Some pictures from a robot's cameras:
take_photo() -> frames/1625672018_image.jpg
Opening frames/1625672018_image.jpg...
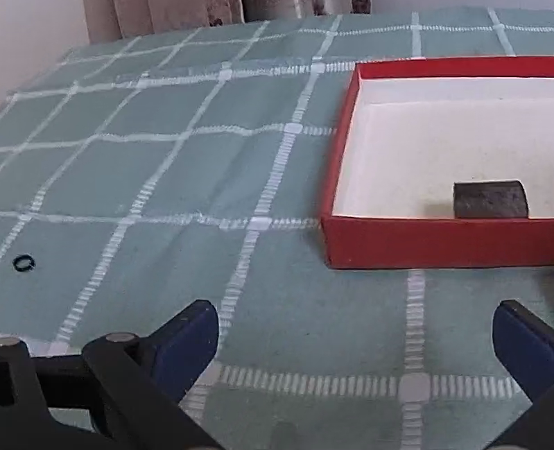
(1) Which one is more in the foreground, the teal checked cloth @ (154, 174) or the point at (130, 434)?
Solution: the point at (130, 434)
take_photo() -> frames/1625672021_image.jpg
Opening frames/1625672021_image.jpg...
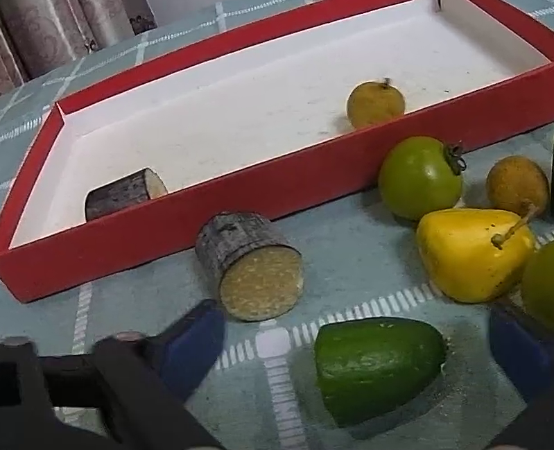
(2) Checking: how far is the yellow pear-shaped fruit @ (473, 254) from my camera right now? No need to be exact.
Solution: approx. 166 millimetres
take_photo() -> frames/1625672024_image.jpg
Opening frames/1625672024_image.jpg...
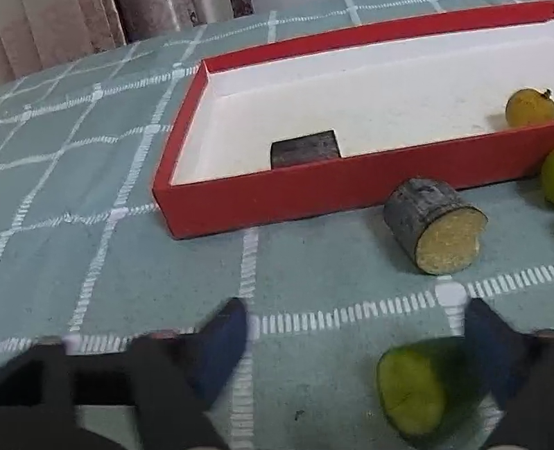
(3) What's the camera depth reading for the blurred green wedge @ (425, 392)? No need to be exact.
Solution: approx. 136 millimetres
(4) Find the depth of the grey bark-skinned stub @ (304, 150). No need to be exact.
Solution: approx. 256 millimetres
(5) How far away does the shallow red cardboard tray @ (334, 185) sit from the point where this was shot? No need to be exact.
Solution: approx. 255 millimetres
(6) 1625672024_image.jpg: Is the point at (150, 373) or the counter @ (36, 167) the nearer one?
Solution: the point at (150, 373)
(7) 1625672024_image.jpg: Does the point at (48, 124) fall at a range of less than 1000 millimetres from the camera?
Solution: yes
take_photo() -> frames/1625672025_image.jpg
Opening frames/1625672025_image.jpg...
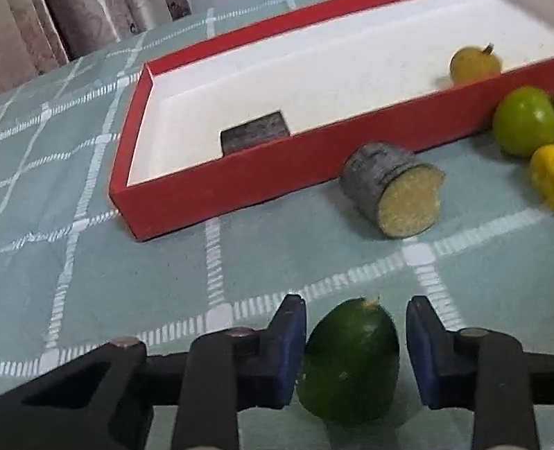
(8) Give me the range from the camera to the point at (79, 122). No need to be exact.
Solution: approx. 437 millimetres
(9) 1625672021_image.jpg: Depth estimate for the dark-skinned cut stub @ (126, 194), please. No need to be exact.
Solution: approx. 232 millimetres
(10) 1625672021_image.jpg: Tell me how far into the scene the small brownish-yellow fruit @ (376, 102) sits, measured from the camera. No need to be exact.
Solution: approx. 252 millimetres
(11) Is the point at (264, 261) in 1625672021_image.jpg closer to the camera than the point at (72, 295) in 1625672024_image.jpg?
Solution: yes
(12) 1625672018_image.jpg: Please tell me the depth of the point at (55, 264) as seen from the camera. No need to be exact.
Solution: approx. 303 millimetres
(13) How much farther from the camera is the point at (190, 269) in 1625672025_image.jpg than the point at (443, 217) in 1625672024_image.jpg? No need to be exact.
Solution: 47 millimetres
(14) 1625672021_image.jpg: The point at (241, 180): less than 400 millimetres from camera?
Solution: yes
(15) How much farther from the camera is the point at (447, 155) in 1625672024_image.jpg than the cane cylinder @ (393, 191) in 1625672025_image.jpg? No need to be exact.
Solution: 33 millimetres
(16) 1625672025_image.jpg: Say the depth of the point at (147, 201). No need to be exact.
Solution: approx. 259 millimetres
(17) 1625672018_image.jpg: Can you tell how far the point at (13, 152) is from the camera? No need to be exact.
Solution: approx. 440 millimetres
